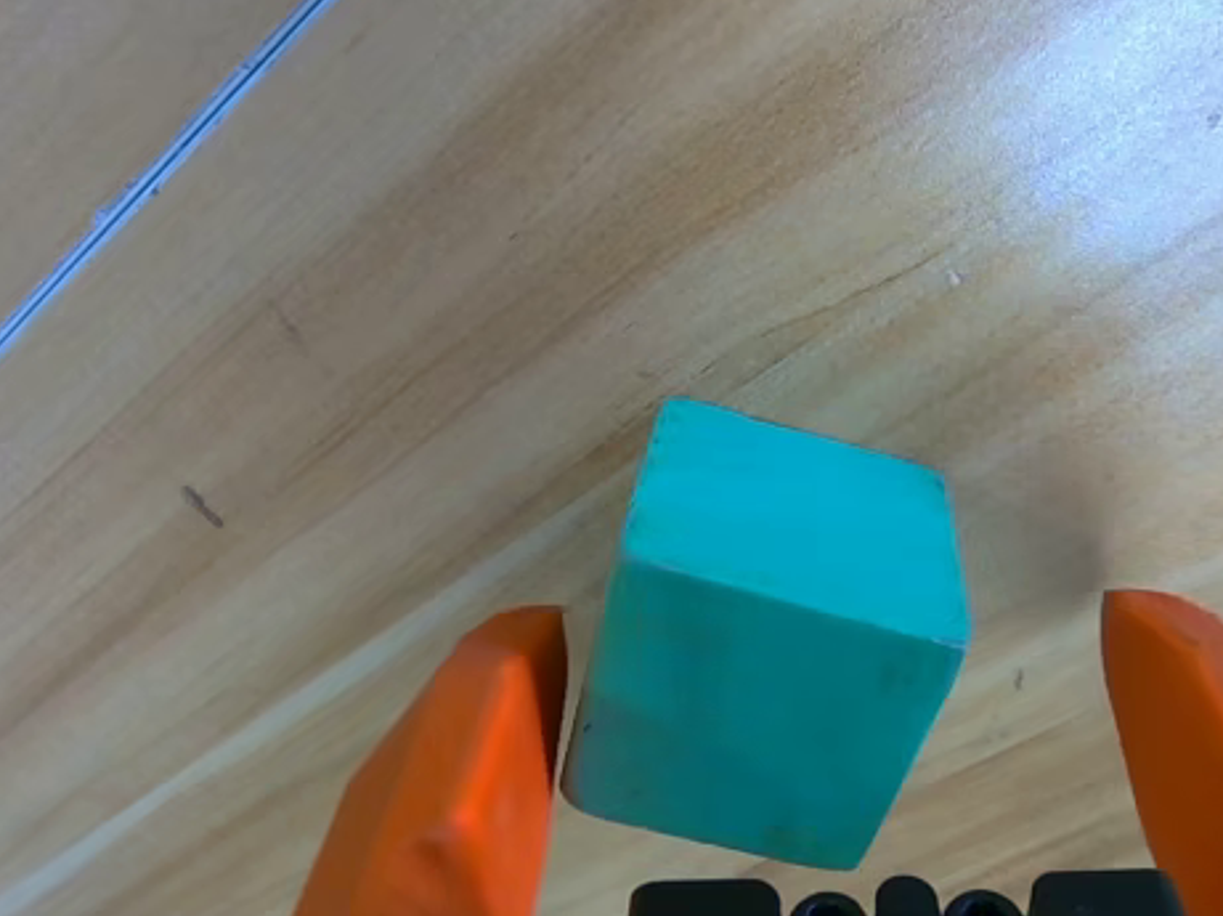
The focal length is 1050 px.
**width of the green cube in centimetres? Reply in plain English.**
Something like 3.9 cm.

**I want to know how far the green cube is from the camera. (in centimetres) Reply in plain English.**
The camera is 11.4 cm from the green cube.

